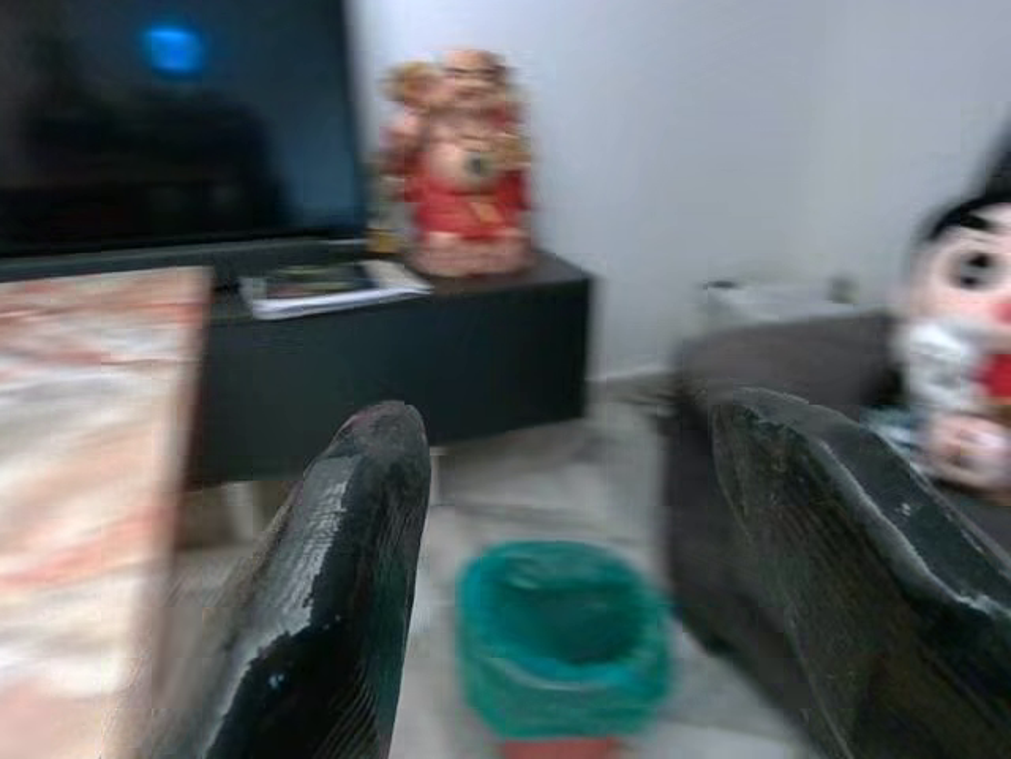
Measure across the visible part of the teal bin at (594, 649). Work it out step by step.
Real size ≈ 30.2 cm
Opposite edges: (455, 649), (672, 649)
Apparent size = 672 − 455 = 217 px
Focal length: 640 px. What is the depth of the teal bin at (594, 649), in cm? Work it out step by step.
Distance from the camera = focal length × real size ÷ apparent size = 640 × 30.2 ÷ 217 = 89.1 cm
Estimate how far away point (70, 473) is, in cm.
35.3
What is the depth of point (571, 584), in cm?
96.7
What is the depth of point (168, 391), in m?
0.451
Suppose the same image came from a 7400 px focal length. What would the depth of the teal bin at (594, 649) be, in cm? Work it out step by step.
Distance from the camera = focal length × real size ÷ apparent size = 7400 × 30.2 ÷ 217 = 1029.9 cm
